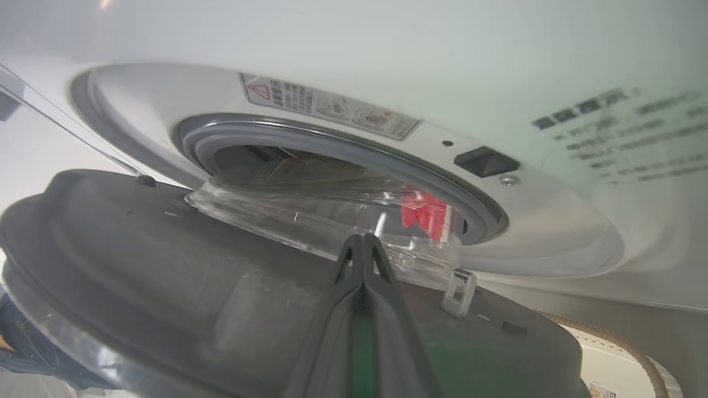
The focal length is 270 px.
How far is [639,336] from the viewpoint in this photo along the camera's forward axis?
0.997ft

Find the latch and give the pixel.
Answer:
(457,292)

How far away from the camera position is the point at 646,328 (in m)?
0.300

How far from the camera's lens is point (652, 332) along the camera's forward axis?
0.297 m

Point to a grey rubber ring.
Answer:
[331, 143]
